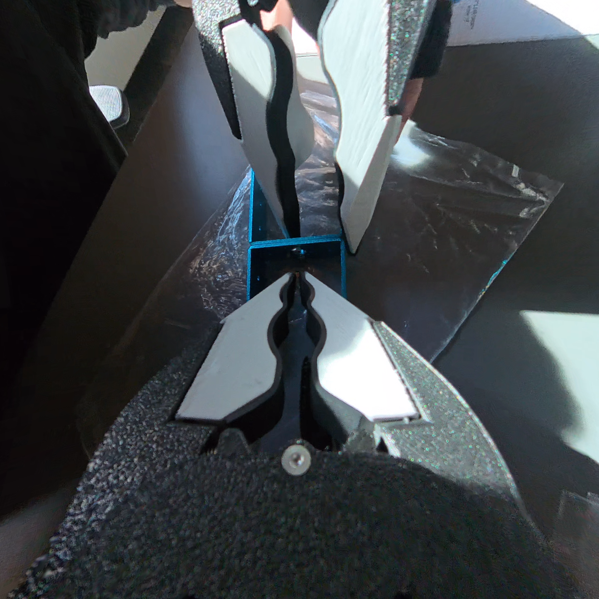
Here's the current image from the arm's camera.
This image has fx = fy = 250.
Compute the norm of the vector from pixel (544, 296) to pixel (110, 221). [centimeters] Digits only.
30.5
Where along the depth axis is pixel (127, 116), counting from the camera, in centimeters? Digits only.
41.2
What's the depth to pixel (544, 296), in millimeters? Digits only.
133
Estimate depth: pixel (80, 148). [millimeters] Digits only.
214
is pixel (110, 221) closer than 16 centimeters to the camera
no
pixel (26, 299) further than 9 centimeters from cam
yes
